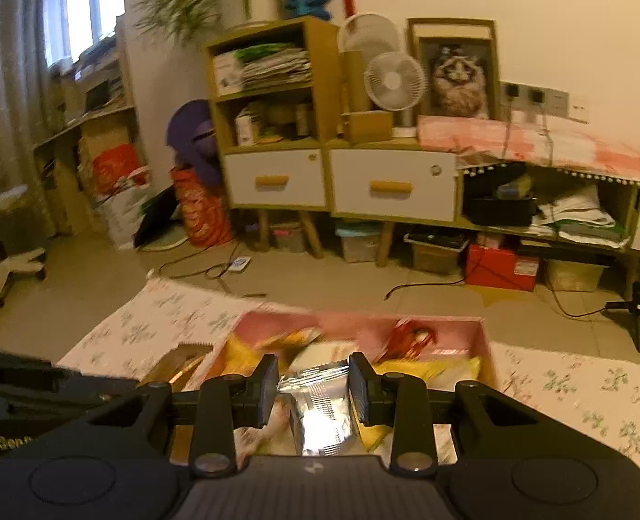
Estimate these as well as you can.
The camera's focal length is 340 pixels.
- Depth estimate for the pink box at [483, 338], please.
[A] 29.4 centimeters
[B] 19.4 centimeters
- A
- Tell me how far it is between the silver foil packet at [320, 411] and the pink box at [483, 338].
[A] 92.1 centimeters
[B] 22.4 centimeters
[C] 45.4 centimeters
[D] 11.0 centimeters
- B
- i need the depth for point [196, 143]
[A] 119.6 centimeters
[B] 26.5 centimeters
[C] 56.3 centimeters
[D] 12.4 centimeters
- A
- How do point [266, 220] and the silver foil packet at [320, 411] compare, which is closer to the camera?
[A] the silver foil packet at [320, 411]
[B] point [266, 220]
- A
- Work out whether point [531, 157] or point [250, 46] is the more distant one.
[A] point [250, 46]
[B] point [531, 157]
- A
